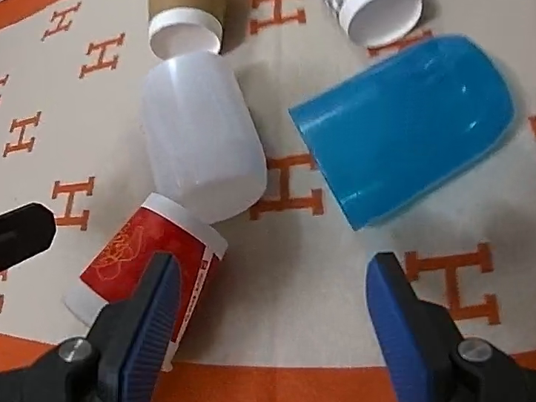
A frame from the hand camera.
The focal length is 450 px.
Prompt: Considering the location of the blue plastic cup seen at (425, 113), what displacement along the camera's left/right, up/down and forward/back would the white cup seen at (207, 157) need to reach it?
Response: 105 millimeters right, 21 millimeters up and 35 millimeters back

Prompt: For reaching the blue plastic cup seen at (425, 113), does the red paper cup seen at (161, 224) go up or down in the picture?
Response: up

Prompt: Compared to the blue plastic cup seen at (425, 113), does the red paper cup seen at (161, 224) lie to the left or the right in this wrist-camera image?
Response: left

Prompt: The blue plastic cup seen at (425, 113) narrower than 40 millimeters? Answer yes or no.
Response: no

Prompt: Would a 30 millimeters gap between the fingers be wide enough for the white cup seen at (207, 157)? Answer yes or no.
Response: no

